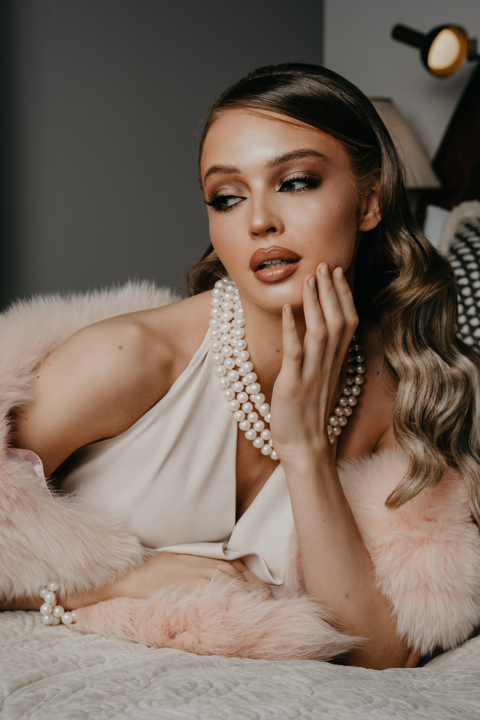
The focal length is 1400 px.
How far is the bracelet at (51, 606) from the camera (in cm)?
122.0
